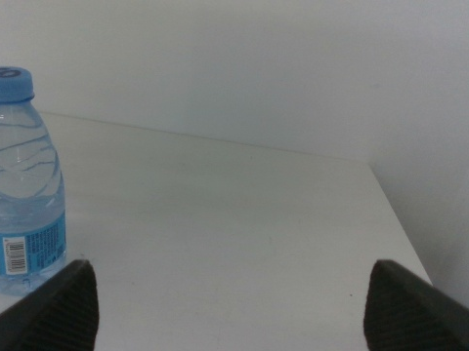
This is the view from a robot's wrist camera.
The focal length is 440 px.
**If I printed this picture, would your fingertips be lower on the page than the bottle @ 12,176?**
Yes.

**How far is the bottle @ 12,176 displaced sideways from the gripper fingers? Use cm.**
14 cm left to line up with the bottle @ 12,176.

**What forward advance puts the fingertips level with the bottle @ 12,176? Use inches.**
Around 7 in forward.

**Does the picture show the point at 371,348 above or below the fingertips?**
In the picture, the point at 371,348 is below the fingertips.

